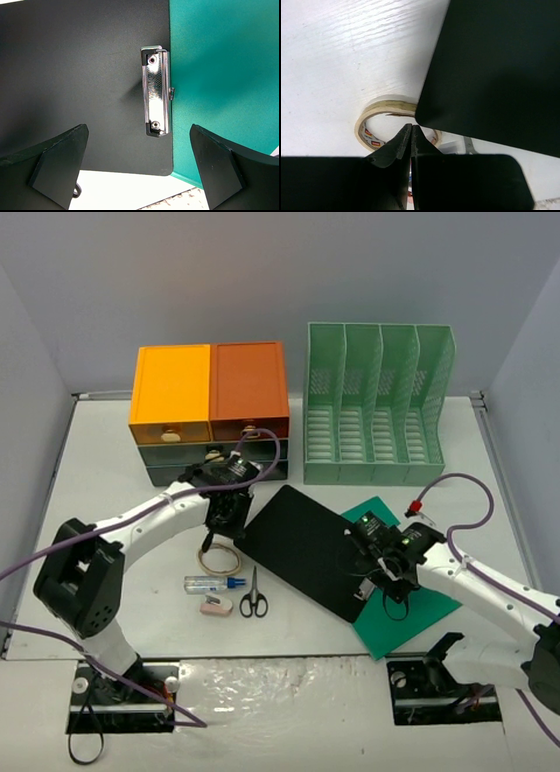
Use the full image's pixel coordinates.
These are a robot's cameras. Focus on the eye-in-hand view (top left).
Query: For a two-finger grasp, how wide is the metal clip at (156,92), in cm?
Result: Somewhere near 3.4 cm.
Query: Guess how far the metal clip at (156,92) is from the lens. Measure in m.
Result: Somewhere near 0.174 m.
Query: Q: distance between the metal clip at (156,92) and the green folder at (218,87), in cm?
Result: Best guess: 6.4 cm.
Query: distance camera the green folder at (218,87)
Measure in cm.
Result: 17.6 cm.
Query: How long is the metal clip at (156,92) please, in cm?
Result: 9.3 cm end to end.
